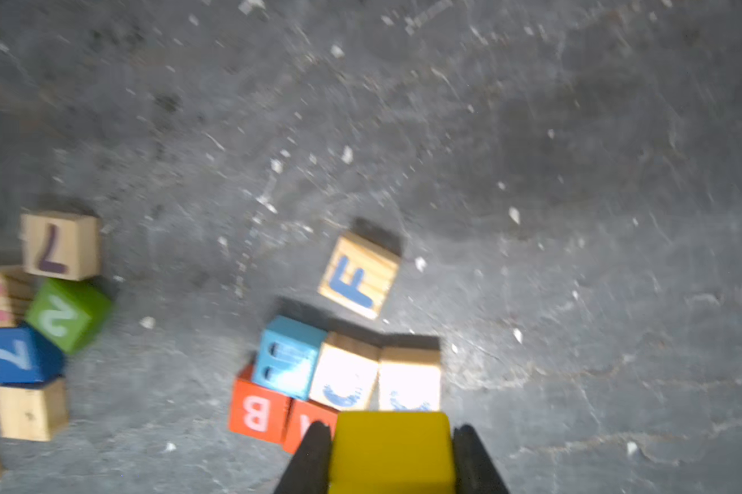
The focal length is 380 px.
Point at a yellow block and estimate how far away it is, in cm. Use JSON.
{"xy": [390, 472], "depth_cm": 7.8}
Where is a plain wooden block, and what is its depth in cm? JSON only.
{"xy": [345, 377], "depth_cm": 18.8}
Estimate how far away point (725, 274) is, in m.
0.18
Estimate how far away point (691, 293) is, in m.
0.18
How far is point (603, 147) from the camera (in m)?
0.17
